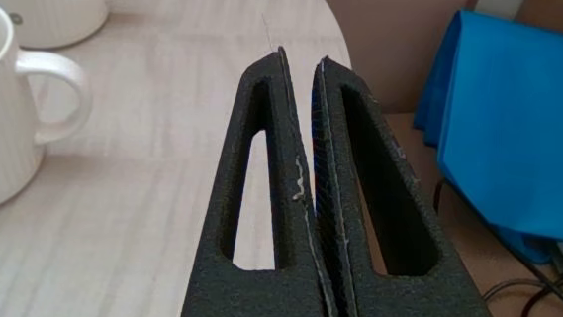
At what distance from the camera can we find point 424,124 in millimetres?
839

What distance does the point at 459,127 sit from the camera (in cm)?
70.1

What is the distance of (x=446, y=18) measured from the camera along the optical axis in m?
0.85

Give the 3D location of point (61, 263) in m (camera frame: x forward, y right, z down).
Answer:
(0.351, -0.122, 0.057)

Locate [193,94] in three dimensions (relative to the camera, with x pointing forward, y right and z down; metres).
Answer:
(0.446, -0.063, -0.046)

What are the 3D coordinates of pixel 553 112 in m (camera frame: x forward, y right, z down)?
(0.713, 0.302, -0.052)

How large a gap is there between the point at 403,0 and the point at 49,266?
0.62 m

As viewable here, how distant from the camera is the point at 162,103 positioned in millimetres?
439

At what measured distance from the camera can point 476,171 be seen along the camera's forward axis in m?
0.70

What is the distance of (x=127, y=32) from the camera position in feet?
1.62

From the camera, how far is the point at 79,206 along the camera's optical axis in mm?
377

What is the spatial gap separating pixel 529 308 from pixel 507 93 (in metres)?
0.23

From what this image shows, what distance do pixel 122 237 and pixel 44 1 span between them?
196 mm

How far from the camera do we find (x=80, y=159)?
400 millimetres

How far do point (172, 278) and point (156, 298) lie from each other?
0.01m

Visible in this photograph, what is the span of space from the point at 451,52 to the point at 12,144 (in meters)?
0.54

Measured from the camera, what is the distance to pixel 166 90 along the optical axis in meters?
0.45

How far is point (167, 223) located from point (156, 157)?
5.3 cm
